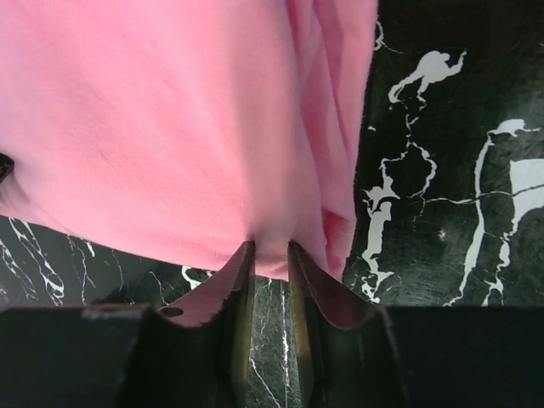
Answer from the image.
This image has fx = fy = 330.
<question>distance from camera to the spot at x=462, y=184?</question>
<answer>11.4 centimeters.</answer>
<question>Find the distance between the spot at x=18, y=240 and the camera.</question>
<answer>26.2 centimeters.</answer>
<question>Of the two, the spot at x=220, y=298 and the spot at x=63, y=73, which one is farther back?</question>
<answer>The spot at x=63, y=73.</answer>
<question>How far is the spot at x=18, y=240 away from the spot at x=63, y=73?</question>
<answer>17.6 centimeters.</answer>
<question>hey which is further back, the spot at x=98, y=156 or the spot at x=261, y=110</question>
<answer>The spot at x=98, y=156.</answer>
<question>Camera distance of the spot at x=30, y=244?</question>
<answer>25.7 centimeters.</answer>
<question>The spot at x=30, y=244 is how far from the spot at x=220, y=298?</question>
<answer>24.7 centimeters.</answer>
